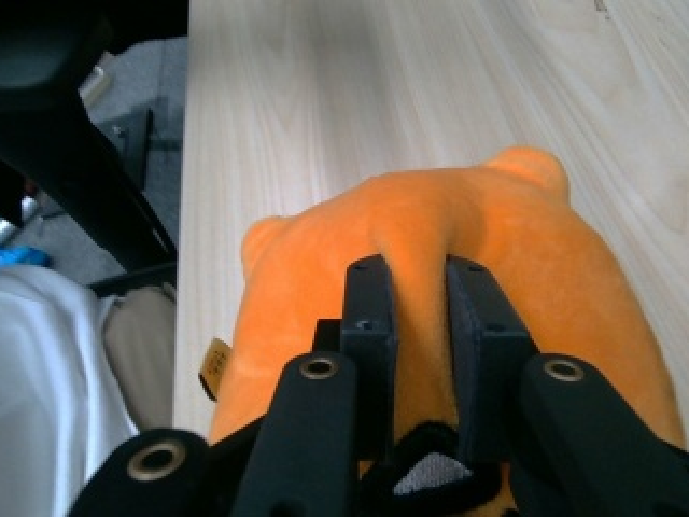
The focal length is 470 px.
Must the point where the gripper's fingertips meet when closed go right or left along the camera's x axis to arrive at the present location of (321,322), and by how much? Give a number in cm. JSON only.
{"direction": "left", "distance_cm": 1.9}

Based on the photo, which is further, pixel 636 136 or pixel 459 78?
pixel 459 78

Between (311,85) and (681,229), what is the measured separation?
217 millimetres

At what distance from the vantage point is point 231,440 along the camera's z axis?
69mm

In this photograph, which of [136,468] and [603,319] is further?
[603,319]

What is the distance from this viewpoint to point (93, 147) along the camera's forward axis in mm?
386

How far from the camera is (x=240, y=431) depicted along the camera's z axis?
0.234 ft

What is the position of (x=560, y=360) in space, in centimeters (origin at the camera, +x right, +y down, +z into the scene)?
(3.3, 1.6, 6.9)

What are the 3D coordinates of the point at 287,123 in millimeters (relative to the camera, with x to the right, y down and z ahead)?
(-34, -81, 284)

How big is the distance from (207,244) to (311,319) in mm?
173

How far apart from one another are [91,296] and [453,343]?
1.145 feet

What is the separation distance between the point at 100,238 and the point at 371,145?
0.349m

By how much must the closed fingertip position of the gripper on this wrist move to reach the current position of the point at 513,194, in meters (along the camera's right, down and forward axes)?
(0.027, -0.022, 0.001)

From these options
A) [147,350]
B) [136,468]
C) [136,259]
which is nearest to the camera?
[136,468]

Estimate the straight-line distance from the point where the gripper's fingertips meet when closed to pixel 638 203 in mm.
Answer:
151

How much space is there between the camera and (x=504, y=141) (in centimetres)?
23.7

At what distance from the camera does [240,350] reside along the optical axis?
0.111 metres

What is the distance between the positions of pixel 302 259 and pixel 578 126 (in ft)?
0.607

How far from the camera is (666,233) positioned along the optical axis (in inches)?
7.59

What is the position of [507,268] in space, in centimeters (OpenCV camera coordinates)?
(3.4, 0.2, 9.6)

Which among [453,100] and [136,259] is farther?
[136,259]

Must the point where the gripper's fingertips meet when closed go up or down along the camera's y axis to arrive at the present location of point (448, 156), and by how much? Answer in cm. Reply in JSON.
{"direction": "up", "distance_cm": 6.0}

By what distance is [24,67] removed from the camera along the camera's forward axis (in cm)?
28.7

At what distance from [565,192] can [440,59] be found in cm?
17.6

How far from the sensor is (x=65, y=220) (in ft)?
4.164

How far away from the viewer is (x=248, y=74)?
0.315 meters

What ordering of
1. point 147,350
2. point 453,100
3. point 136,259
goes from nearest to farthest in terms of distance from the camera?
point 453,100
point 147,350
point 136,259
